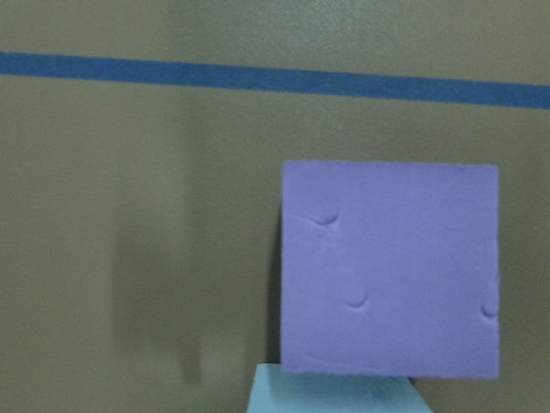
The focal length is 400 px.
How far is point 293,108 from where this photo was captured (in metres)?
0.172

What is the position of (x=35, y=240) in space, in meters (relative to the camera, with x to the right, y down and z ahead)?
(-0.105, 0.016, 0.173)

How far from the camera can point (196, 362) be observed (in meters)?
0.171

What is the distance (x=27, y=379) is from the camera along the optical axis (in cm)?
17.2

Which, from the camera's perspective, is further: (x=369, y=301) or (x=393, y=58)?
(x=393, y=58)

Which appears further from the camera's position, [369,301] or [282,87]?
[282,87]

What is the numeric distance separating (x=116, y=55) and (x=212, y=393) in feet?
0.503

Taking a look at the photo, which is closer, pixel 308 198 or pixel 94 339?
pixel 308 198

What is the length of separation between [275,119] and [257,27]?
1.60 inches

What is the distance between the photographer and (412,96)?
172 millimetres

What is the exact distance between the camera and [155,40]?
17.4 cm

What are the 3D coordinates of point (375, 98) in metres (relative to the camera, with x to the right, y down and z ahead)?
(0.043, -0.046, 0.172)

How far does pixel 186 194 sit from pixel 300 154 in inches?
2.06

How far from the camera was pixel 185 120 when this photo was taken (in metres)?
0.173

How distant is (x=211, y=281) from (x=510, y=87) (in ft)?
0.505

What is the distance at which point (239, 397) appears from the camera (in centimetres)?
17.1

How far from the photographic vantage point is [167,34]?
17.4 centimetres

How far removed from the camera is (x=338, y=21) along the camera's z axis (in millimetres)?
172

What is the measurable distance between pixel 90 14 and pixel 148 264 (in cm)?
11.3

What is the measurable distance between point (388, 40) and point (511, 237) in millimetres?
100

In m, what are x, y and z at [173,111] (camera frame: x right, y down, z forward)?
(-0.045, -0.041, 0.173)
